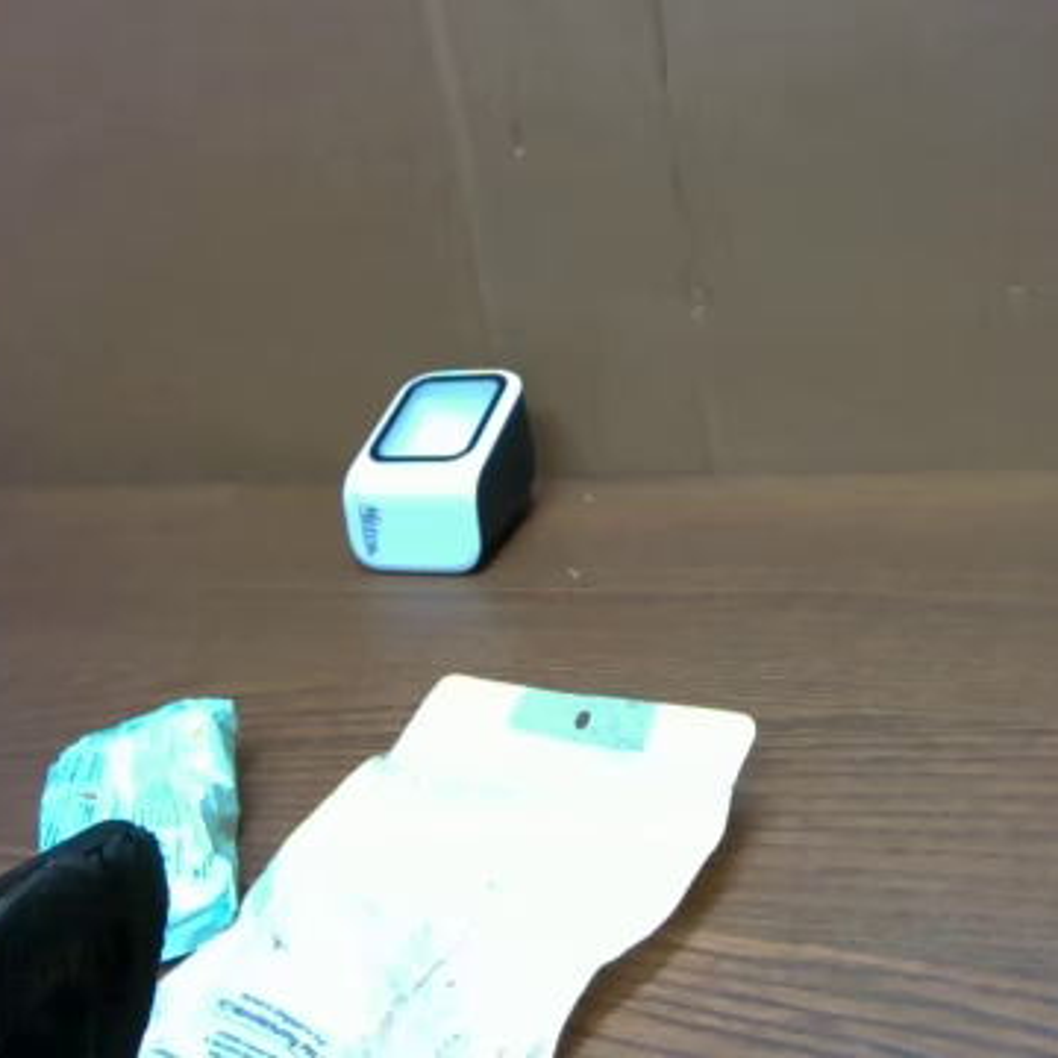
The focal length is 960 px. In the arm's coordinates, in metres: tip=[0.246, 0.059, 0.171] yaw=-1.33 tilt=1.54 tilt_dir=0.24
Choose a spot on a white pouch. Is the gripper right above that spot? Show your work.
White pouch: pixel (501, 853)
Where the gripper would land: below the image
Offset right in the image ~ -0.076 m
Offset up in the image ~ 0.172 m
Image right, in the arm's axes = (cos(yaw), sin(yaw)) = (cos(-1.33), sin(-1.33)) = (0.238, -0.971)
Image up, in the arm's axes = (-sin(yaw), cos(yaw)) = (0.971, 0.238)
Move = offset right * image right + offset up * image up = -0.076 * (0.238, -0.971) + 0.172 * (0.971, 0.238) = (0.149, 0.115) m
New position = tip + move = (0.246, 0.059) + (0.149, 0.115) = (0.395, 0.174) m
Distance to move = sqrt(0.149**2 + 0.115**2) = 0.188 m
Lined up (within 0.02 m)? 0.188 >= 0.02, so no
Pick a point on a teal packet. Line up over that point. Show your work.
Teal packet: pixel (148, 774)
Where the gripper would land: below the image
Offset right in the image ~ -0.223 m
Offset up in the image ~ 0.221 m
Image right, in the arm's axes = (cos(yaw), sin(yaw)) = (cos(-1.33), sin(-1.33)) = (0.238, -0.971)
Image up, in the arm's axes = (-sin(yaw), cos(yaw)) = (0.971, 0.238)
Move = offset right * image right + offset up * image up = -0.223 * (0.238, -0.971) + 0.221 * (0.971, 0.238) = (0.162, 0.269) m
New position = tip + move = (0.246, 0.059) + (0.162, 0.269) = (0.408, 0.328) m
Distance to move = sqrt(0.162**2 + 0.269**2) = 0.314 m
Lined up before the move (within 0.02 m)? 0.314 >= 0.02, so no
